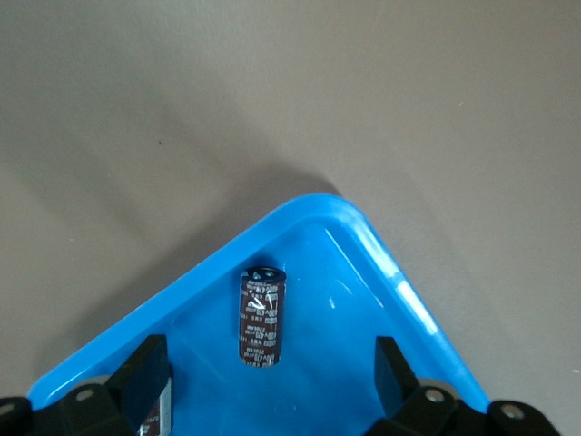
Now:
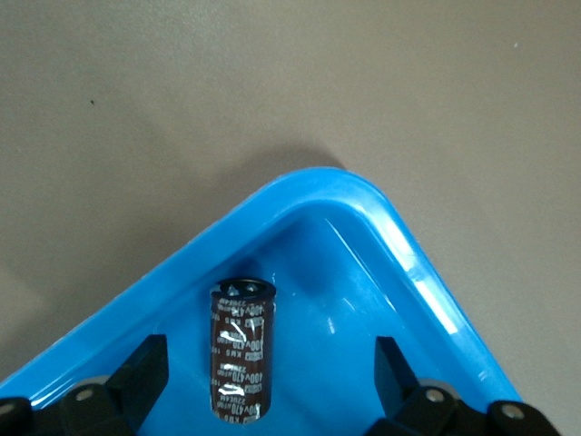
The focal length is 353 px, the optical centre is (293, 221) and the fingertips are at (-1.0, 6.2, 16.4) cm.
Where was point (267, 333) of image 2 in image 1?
[280, 306]
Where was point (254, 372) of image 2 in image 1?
[271, 332]
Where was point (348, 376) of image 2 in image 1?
[340, 341]
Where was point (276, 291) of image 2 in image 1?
[286, 276]
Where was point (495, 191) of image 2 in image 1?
[447, 206]
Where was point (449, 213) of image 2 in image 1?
[413, 222]
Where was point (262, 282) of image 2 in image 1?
[277, 270]
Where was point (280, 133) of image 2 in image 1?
[291, 164]
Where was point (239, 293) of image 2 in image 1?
[261, 277]
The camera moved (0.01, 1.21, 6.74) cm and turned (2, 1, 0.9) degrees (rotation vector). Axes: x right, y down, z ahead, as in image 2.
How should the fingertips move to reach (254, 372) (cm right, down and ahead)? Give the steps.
Match in image 1: (271, 332)
Lens distortion: small
Without the rotation = (271, 332) rotated by (-2, -1, -0.9) degrees = (266, 346)
Shift in y = 346 - 372 = -26 px
Pixels from centre = 346 - 221 = 125 px
Depth = (focal length * move down - pixels from centre * move ahead) / shift = (353 * 1.21 - 125 * 6.74) / (-26) = (427.13 - 842.5) / (-26) = -415.37 / (-26) = 16.0 cm
Right of the camera = (x - centre x) * depth / focal length = (254 - 293) * 16.0 / 353 = -1.8 cm
Down from the camera = (y - centre y) * depth / focal length = (372 - 221) * 16.0 / 353 = 6.8 cm
Offset = (right, down, depth) - fingertips = (-1.8, 6.8, 16.0) - (-1.0, 6.2, 16.4) = (-0.8, 0.6, -0.4) cm
Between the fingers? yes
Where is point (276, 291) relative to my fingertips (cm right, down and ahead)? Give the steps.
Match in image 1: (286, 276)
Lens distortion: small
Without the rotation = (286, 276) rotated by (-2, -1, -0.9) degrees = (281, 289)
Shift in x = 281 - 276 = 5 px, too small to triangulate
Depth ≈ 16.0 cm
Right of the camera = (x - centre x) * depth / focal length = (276 - 293) * 16.0 / 353 = -0.8 cm
Down from the camera = (y - centre y) * depth / focal length = (291 - 221) * 16.0 / 353 = 3.2 cm
Offset = (right, down, depth) - fingertips = (-0.8, 3.2, 16.0) - (-1.0, 6.2, 16.4) = (0.2, -3.0, -0.4) cm
Between the fingers? no
